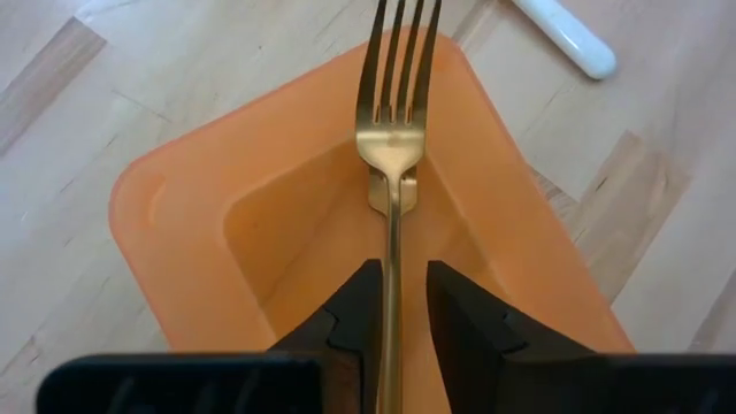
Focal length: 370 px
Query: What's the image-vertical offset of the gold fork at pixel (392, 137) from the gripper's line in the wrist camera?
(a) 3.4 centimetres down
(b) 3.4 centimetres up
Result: b
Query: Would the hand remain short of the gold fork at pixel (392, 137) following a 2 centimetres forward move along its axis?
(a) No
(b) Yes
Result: b
